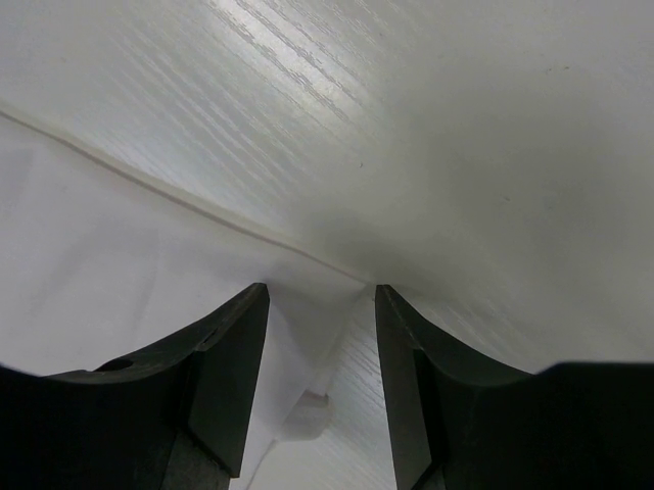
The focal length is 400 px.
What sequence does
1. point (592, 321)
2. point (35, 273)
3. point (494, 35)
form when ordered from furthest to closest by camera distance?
point (35, 273) > point (592, 321) > point (494, 35)

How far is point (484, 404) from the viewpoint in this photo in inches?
1.76

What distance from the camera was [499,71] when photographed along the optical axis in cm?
12.3

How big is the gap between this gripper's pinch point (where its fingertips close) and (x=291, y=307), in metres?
0.015

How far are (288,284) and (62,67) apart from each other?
0.113m

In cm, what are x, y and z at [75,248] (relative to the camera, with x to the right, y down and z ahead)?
(-10.8, 0.3, 16.4)

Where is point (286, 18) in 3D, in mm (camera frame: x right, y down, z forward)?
(-16, -72, 127)

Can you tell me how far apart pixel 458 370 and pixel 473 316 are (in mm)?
80

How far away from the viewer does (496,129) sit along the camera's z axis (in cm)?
12.8

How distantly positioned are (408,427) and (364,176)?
82 mm

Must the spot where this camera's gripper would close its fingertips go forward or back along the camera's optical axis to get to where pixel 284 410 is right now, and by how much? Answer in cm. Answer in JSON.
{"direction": "forward", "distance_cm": 2.3}

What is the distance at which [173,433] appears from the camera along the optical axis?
0.220 ft

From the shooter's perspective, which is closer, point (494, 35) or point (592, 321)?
point (494, 35)

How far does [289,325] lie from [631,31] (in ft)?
0.482

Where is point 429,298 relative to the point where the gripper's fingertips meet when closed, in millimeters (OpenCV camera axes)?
(40, 2, -1)

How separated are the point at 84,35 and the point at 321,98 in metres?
0.087

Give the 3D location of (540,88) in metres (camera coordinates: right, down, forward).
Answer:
(0.063, -0.047, 0.122)

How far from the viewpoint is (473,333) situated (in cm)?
14.9

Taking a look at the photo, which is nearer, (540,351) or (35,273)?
(540,351)

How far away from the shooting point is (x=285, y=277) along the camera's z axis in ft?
0.504

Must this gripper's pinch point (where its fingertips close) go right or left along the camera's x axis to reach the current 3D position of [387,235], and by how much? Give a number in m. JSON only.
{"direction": "right", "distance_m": 0.024}

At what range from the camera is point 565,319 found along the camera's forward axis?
14.2 cm

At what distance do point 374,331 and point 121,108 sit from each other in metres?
0.125

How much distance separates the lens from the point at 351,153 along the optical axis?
0.449ft

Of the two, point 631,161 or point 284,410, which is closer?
point 631,161

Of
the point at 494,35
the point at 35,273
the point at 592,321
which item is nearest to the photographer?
the point at 494,35

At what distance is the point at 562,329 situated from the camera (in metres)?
0.144
